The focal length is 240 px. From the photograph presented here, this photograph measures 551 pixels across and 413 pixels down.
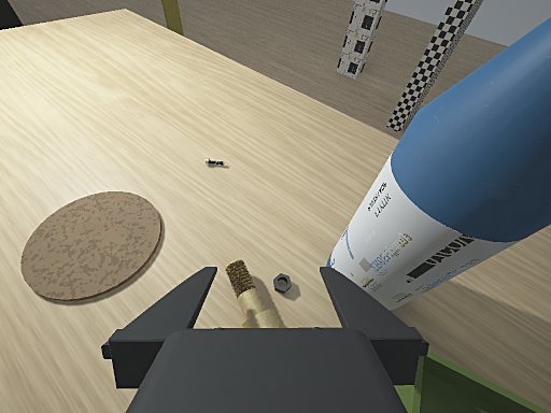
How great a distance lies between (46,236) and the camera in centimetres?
19.7

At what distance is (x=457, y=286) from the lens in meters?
0.206

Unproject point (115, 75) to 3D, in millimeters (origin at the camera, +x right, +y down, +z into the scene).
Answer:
(-245, -200, 366)

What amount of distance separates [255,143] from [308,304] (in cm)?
19.7

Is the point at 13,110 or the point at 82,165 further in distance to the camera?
the point at 13,110

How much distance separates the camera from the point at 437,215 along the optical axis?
92 millimetres

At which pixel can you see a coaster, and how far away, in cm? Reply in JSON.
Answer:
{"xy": [92, 245], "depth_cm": 19.6}

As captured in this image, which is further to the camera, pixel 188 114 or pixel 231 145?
pixel 188 114

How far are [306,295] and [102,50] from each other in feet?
1.709

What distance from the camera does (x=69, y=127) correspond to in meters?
0.286

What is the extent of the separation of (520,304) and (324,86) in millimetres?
2038

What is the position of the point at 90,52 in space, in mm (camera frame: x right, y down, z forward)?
(-313, -262, 406)

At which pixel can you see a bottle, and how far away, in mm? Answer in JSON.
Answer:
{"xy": [458, 180], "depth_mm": 80}

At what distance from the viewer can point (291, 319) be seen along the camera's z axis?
178 millimetres

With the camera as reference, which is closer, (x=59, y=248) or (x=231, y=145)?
(x=59, y=248)

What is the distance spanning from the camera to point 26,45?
40.0cm

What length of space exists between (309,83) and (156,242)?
6.762 ft

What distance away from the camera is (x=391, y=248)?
0.391 ft

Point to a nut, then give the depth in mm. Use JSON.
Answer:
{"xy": [284, 279], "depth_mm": 193}

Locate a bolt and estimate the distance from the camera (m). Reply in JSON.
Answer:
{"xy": [250, 298], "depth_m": 0.166}

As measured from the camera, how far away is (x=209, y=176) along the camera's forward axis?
25.8 cm
